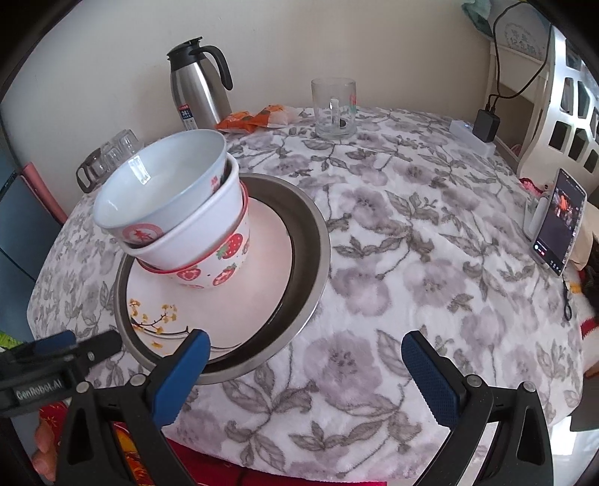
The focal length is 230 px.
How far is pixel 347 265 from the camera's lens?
244mm

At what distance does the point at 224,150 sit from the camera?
0.131 meters

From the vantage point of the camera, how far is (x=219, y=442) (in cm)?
15.7

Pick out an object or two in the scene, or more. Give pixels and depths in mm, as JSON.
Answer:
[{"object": "plate", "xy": [262, 284], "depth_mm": 193}, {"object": "steel basin", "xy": [311, 239], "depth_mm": 201}]

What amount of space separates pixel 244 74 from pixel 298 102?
0.570 feet

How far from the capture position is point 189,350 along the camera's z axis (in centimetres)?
8.4

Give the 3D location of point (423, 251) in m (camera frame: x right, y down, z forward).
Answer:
(0.138, -0.015, 0.240)

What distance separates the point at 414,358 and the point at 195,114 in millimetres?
581

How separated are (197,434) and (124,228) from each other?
19.8 centimetres

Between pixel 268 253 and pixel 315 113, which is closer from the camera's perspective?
pixel 268 253

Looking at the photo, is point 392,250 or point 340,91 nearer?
point 392,250

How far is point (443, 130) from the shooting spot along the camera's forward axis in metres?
0.394

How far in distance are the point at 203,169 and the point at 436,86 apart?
64.1 centimetres

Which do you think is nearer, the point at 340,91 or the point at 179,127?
the point at 340,91

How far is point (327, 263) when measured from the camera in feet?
0.605

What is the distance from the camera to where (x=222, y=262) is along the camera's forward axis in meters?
0.170

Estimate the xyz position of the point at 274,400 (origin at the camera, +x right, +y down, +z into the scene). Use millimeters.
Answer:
(-26, 123, 180)

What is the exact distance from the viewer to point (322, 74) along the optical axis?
0.444 m
